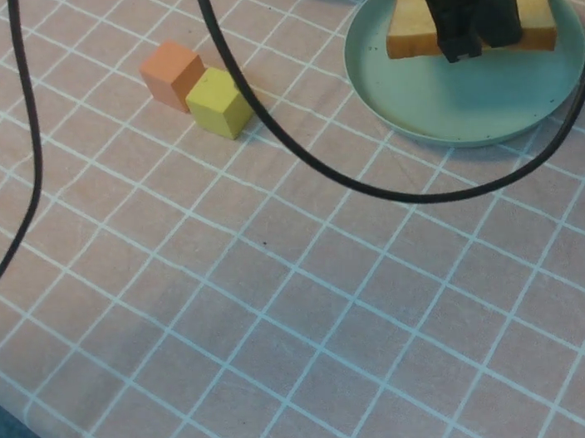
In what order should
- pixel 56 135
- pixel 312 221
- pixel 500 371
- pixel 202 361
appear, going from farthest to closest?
1. pixel 56 135
2. pixel 312 221
3. pixel 202 361
4. pixel 500 371

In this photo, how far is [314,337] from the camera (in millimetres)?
504

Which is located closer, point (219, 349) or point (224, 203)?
point (219, 349)

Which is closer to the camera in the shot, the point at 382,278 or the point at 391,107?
the point at 382,278

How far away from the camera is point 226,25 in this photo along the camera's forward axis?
0.676m

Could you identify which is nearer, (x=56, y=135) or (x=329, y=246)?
(x=329, y=246)

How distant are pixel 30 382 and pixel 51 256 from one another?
9.5 centimetres

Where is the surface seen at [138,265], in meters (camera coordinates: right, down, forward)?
(-0.110, 0.033, 0.559)

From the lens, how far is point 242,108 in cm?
59.2

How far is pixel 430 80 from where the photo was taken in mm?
598

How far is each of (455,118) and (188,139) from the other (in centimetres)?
21.3

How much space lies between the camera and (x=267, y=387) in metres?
0.492

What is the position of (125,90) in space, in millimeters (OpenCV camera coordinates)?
(-139, -109, 654)

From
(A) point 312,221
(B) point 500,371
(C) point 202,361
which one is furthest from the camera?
(A) point 312,221

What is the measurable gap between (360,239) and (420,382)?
11.4 cm

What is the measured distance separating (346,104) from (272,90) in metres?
0.066

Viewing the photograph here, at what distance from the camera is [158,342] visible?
20.64 inches

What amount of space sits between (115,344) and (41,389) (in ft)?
0.176

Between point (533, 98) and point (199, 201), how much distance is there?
269 millimetres

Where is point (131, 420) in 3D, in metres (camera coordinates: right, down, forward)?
(-0.101, 0.128, 0.498)

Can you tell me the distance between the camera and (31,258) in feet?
1.900

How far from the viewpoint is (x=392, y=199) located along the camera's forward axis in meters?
0.544

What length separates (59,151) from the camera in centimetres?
63.1
